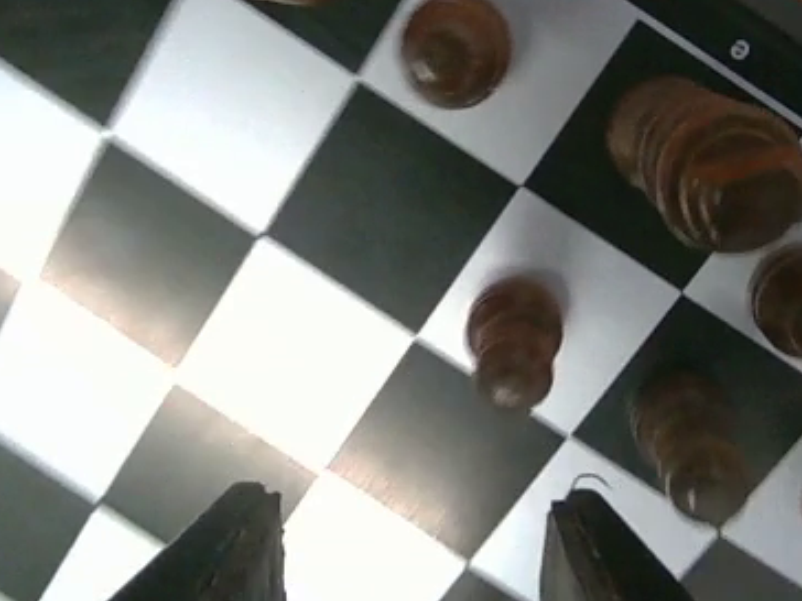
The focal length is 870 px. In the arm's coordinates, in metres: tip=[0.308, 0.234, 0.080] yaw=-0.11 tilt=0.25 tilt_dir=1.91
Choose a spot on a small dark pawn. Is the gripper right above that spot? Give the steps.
Small dark pawn: at (514, 318)
Going straight down, the gripper lands at: (457, 360)
Error right in the picture: about 0.009 m
Error up in the picture: about 0.012 m
Picture right, in the arm's axes = (cos(yaw), sin(yaw)) = (cos(-0.11), sin(-0.11)) = (0.994, -0.110)
Picture up, in the arm's axes = (-sin(yaw), cos(yaw)) = (0.110, 0.994)
Move = error right * picture right + error up * picture up = 0.009 * (0.994, -0.110) + 0.012 * (0.110, 0.994) = (0.010, 0.011) m
Target = tip + move = (0.308, 0.234) + (0.010, 0.011) = (0.318, 0.245) m
Length of the move = sqrt(0.010^2 + 0.011^2) = 0.015 m
Lined up (within 0.02 m)? 0.015 < 0.02, so yes
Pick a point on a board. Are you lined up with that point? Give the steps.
Board: at (137, 243)
Going straight down, the gripper lands at: (457, 360)
Error right in the picture: about -0.056 m
Error up in the picture: about 0.019 m
Picture right, in the arm's axes = (cos(yaw), sin(yaw)) = (cos(-0.11), sin(-0.11)) = (0.994, -0.110)
Picture up, in the arm's axes = (-sin(yaw), cos(yaw)) = (0.110, 0.994)
Move = error right * picture right + error up * picture up = -0.056 * (0.994, -0.110) + 0.019 * (0.110, 0.994) = (-0.054, 0.025) m
Target = tip + move = (0.308, 0.234) + (-0.054, 0.025) = (0.254, 0.259) m
Length of the move = sqrt((-0.054)^2 + 0.025^2) = 0.060 m
Lined up (within 0.02 m)? 0.060 >= 0.02, so no
